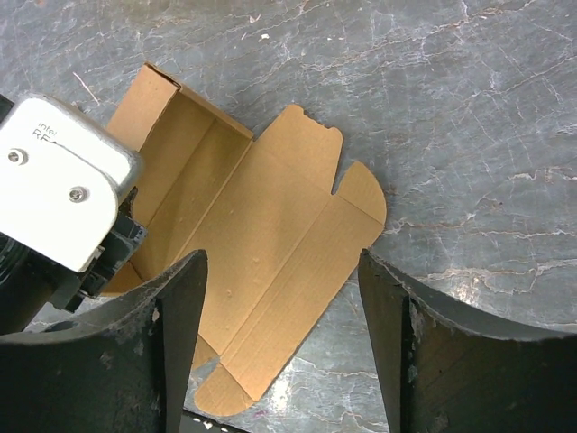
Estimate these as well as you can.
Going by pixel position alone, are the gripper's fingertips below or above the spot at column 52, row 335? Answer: above
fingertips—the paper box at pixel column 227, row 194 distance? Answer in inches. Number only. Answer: 7.3
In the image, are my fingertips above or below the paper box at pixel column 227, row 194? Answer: below
